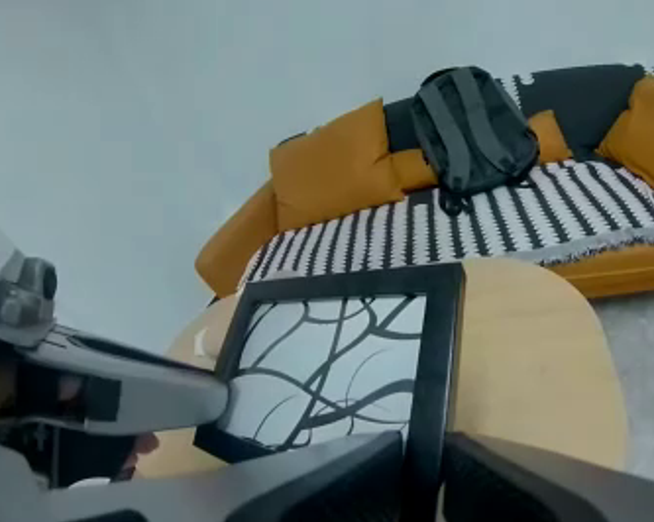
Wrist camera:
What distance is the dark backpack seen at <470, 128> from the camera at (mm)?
802 millimetres
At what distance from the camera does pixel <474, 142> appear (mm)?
785 millimetres
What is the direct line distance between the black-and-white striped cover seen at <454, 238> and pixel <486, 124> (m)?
0.402 metres
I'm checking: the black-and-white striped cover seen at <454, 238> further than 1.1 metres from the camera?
no
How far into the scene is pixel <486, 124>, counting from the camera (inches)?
30.5 inches
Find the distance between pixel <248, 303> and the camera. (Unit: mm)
189 millimetres
